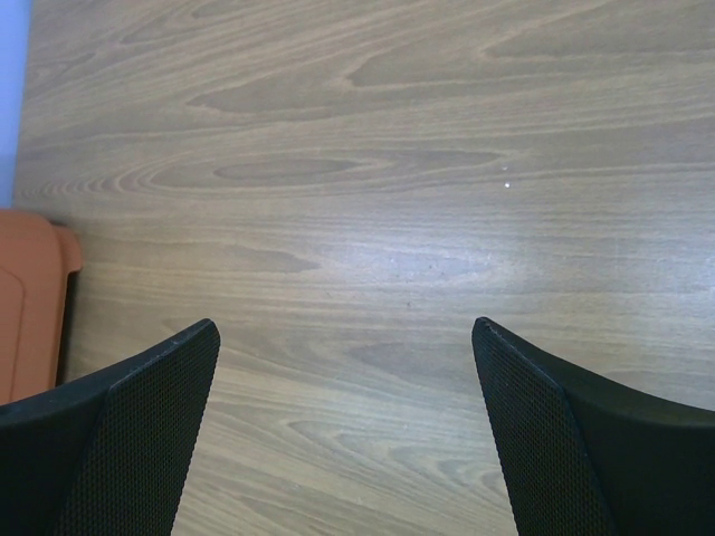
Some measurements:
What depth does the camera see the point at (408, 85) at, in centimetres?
32.0 centimetres.
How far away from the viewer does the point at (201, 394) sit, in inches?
5.3 inches.
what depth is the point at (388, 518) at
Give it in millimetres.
308 millimetres.
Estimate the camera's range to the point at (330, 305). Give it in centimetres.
34.2 centimetres.
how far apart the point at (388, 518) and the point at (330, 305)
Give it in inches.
6.2 inches.
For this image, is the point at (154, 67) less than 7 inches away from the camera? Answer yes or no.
No.
